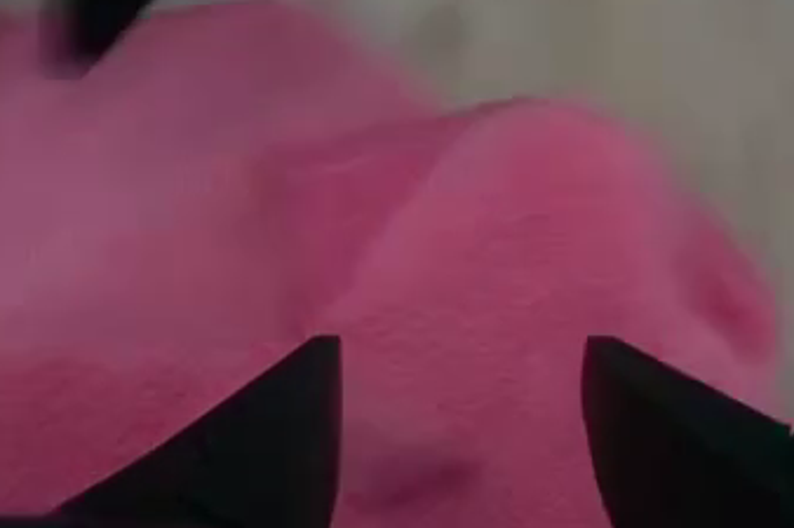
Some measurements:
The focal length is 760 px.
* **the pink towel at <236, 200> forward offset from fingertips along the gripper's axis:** 8 centimeters.
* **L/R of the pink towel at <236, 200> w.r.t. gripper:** Left.
